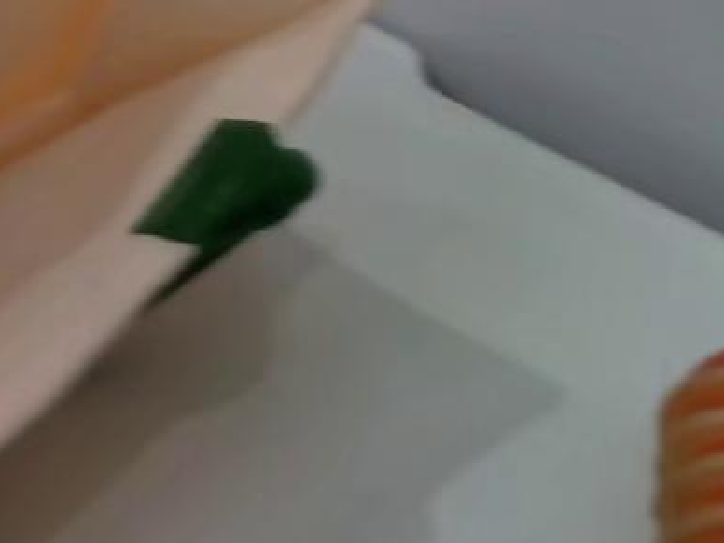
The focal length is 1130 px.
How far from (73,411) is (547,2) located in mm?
265

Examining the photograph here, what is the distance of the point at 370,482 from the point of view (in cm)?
36.2

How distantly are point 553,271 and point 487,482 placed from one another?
0.336 feet

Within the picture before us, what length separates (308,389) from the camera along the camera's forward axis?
0.394 m

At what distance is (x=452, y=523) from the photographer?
348mm

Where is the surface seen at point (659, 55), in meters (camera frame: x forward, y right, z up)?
(0.458, 0.120, 0.087)

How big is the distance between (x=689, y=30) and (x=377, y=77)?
0.503 feet

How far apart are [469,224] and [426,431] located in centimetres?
10.8

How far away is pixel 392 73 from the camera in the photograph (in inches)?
21.29

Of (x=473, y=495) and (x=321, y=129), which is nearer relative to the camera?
(x=473, y=495)

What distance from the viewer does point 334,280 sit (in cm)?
43.5

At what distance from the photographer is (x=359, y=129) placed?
50.7 centimetres

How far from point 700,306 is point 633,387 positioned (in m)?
0.048

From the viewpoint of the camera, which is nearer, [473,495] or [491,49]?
[473,495]

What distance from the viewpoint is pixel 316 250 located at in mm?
449

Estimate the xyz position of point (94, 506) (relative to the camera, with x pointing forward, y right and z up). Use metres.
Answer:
(0.365, -0.086, -0.076)

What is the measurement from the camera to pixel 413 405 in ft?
1.263

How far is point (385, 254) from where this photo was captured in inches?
17.46

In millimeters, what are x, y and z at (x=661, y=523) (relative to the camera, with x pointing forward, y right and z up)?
(324, 87, -73)

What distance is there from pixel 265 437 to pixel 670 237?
0.177m

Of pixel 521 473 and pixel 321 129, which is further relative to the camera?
pixel 321 129
